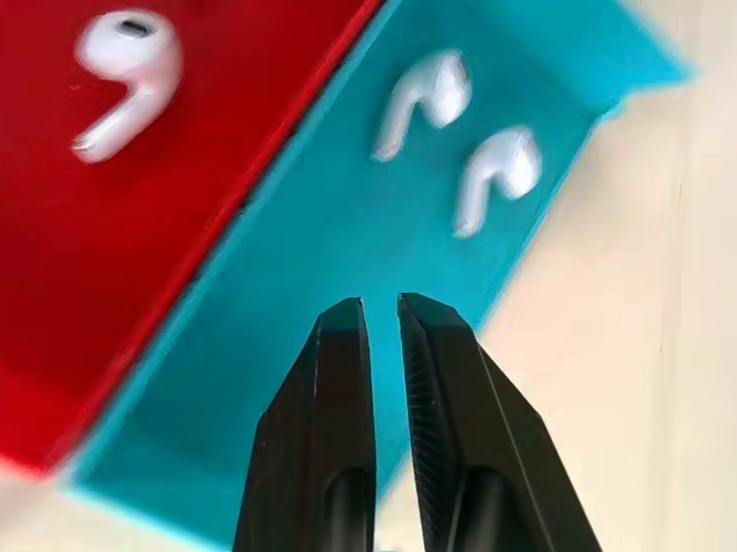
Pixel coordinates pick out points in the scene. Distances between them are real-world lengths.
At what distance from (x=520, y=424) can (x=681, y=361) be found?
8.35 inches

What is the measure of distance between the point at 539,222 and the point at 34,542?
196 millimetres

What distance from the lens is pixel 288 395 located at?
6.9 centimetres

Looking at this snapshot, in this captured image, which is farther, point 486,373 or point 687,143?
point 687,143

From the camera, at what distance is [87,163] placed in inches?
5.46

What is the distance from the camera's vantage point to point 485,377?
7.0 centimetres

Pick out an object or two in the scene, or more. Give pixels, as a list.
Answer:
- blue tray (340, 237)

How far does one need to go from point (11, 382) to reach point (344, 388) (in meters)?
0.09

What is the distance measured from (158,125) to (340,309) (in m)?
0.09

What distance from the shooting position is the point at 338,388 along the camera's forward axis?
6.7 cm

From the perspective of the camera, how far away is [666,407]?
0.756 ft

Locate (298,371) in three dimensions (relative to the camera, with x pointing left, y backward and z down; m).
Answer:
(0.010, -0.072, 0.014)

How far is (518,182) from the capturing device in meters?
0.18

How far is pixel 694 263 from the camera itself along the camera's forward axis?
0.23 meters

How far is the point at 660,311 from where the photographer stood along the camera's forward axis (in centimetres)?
22.8

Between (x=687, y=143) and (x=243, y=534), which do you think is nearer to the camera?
(x=243, y=534)

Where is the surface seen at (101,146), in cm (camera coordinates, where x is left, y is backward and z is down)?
(7.3, -13.2, -3.5)
